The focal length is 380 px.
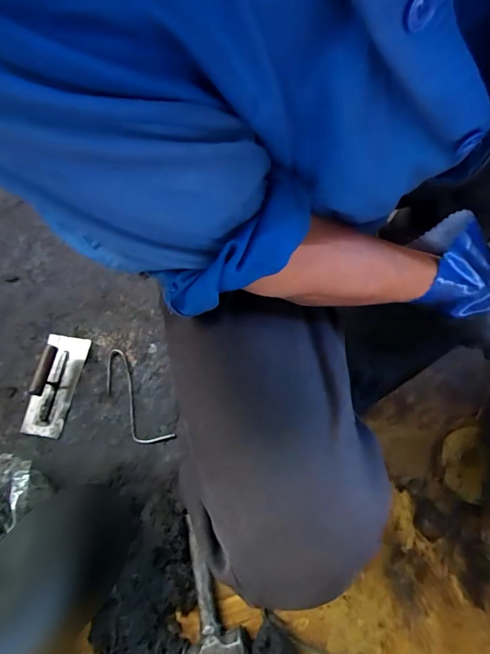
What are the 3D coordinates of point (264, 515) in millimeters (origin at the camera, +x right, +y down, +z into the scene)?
(12, 111, 223)

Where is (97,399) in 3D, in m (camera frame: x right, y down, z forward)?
(-0.294, 0.144, 0.757)

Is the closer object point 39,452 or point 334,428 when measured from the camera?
point 334,428

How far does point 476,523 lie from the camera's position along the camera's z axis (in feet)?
2.070

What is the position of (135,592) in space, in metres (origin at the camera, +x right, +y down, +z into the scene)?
(-0.174, 0.423, 0.603)

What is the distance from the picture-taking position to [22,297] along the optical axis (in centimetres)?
87.4

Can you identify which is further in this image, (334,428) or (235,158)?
(334,428)

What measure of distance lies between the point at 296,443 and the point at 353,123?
0.213 metres

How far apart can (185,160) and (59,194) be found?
2.83 inches

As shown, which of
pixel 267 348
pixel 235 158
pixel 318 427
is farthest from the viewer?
pixel 267 348

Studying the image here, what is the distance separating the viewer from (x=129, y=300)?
826 millimetres

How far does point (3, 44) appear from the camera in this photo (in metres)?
0.127

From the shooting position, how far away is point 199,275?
0.886ft

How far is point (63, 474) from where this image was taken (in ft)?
2.272

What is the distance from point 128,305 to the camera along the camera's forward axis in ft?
2.693

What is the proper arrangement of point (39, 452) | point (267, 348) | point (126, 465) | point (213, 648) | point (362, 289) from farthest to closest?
point (39, 452)
point (126, 465)
point (213, 648)
point (362, 289)
point (267, 348)

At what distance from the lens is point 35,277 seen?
33.96 inches

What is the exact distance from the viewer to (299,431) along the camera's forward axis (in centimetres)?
24.9

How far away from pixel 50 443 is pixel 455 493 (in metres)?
0.752

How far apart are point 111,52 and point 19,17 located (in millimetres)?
33

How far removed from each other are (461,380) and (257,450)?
0.611 meters

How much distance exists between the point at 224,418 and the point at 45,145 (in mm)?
187

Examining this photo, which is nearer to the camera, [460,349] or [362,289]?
[362,289]
